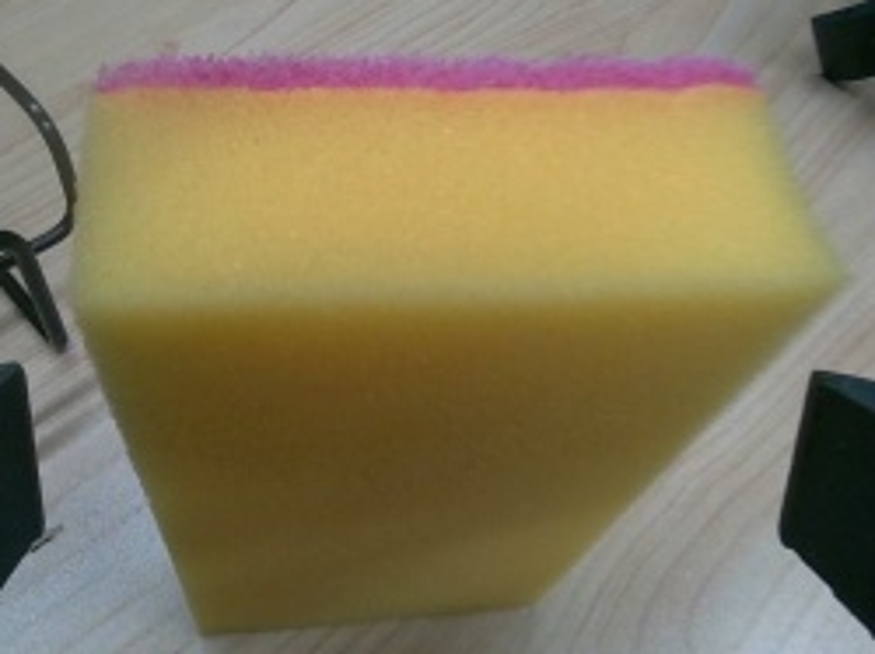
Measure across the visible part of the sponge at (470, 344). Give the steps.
True size ≈ 6.5 cm
Edges: (89, 344), (778, 344)
Size in pixels = 778 - 89 = 689 px
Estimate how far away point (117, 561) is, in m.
0.157
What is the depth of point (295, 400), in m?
0.076
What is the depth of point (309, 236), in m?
0.065
